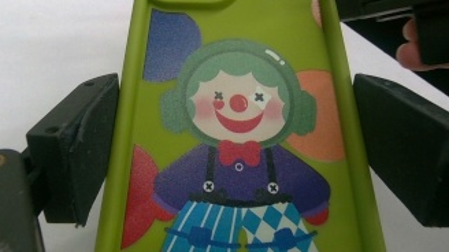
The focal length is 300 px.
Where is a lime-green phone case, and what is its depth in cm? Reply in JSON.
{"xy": [238, 171], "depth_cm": 7.8}
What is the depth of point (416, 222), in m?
0.193
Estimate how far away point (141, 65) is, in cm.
9.1
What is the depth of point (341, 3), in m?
0.150
